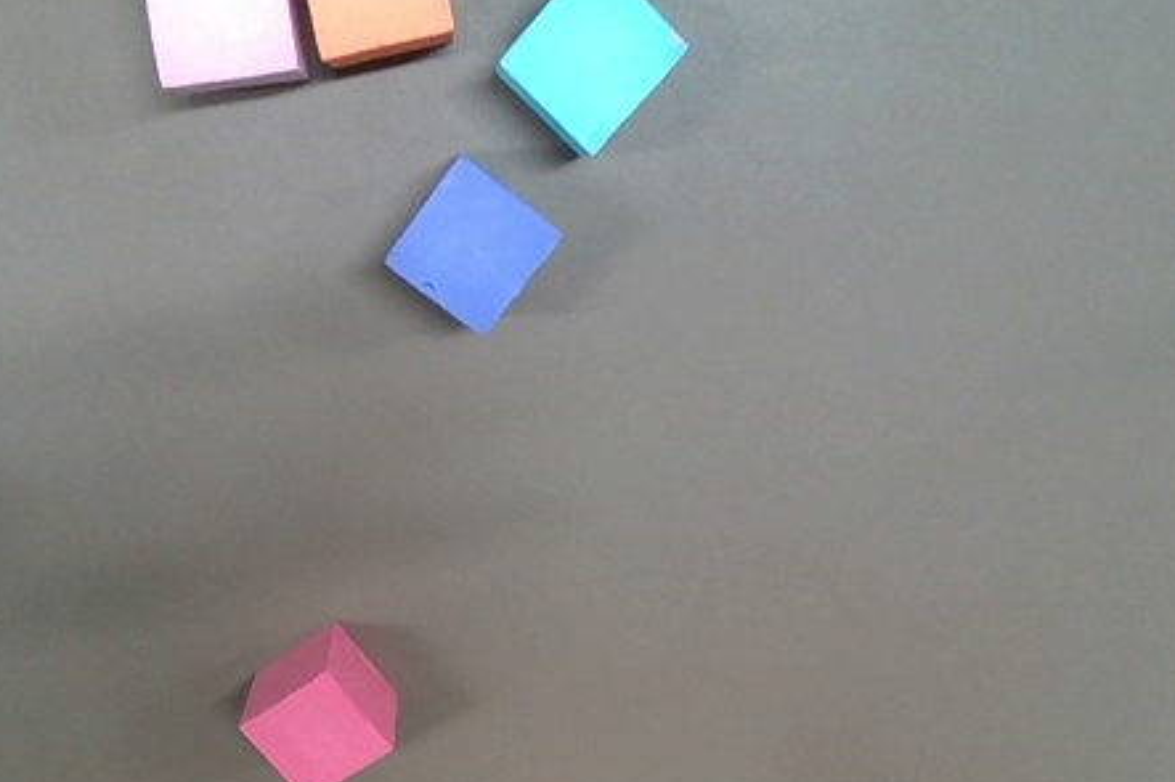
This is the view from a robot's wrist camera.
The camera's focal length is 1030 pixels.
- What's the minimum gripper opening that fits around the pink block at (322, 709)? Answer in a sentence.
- A grasp on the pink block at (322, 709) requires a jaw opening of about 7.5 centimetres.
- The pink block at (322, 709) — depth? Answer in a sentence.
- The distance between the lens and the pink block at (322, 709) is 54.3 centimetres.
